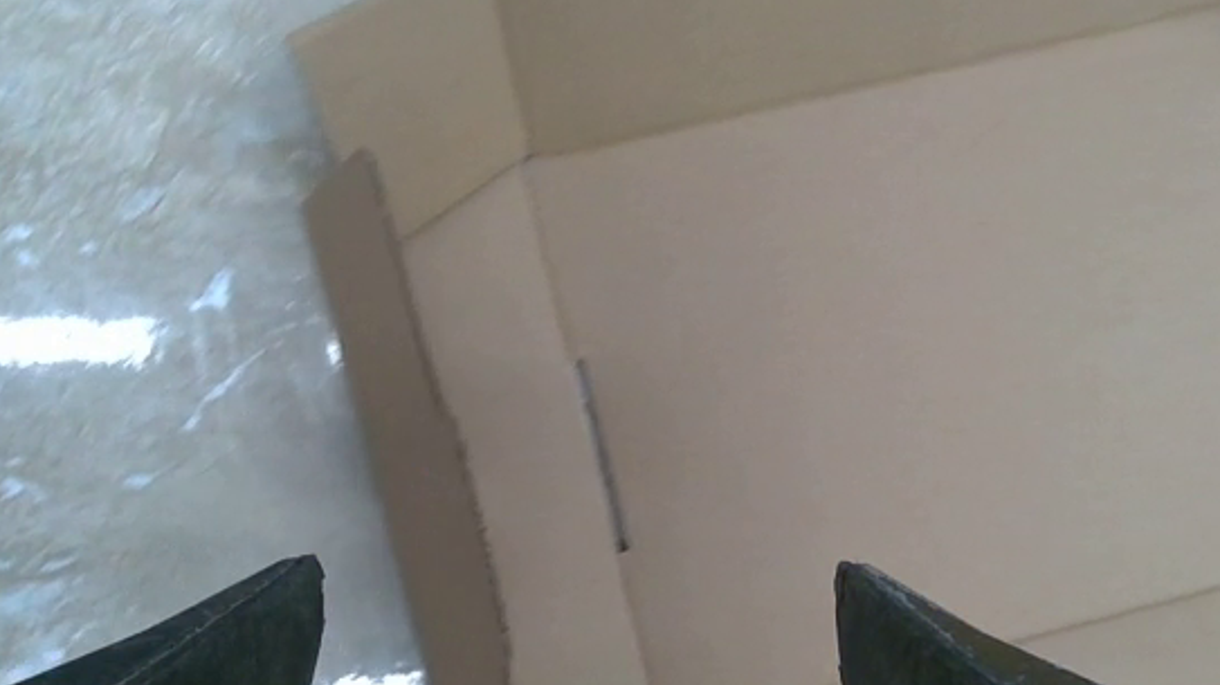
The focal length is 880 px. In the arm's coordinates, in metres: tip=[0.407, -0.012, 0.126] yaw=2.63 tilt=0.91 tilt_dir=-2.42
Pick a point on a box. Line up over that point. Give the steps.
Box: at (780, 234)
Spot straight below the gripper: (436, 519)
Error right in the image ≈ 0.103 m
Error up in the image ≈ 0.088 m
Image right, in the arm's axes = (cos(yaw), sin(yaw)) = (cos(2.63), sin(2.63)) = (-0.872, 0.490)
Image up, in the arm's axes = (-sin(yaw), cos(yaw)) = (-0.490, -0.872)
Move = error right * image right + error up * image up = 0.103 * (-0.872, 0.490) + 0.088 * (-0.490, -0.872) = (-0.133, -0.026) m
New position = tip + move = (0.407, -0.012) + (-0.133, -0.026) = (0.274, -0.038) m
Distance to move = sqrt((-0.133)^2 + (-0.026)^2) = 0.136 m
Lined up before moving (within 0.02 m)? 0.136 >= 0.02, so no
